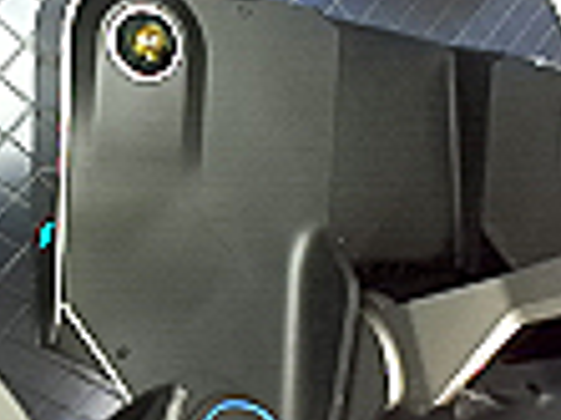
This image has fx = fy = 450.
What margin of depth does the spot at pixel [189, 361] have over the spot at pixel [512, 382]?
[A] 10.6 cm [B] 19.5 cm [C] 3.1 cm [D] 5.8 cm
[D] 5.8 cm

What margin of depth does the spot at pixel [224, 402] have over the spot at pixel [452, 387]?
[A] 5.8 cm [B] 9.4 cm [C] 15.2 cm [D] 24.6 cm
[A] 5.8 cm

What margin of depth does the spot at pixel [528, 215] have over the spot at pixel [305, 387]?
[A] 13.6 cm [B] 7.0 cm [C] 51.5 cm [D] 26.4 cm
[A] 13.6 cm

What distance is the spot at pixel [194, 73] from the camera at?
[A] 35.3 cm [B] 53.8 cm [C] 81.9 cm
[A] 35.3 cm

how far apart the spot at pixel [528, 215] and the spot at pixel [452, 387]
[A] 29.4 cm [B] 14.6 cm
[A] 29.4 cm

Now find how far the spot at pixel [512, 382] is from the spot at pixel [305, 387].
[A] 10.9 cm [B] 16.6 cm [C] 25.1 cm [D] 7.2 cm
[B] 16.6 cm

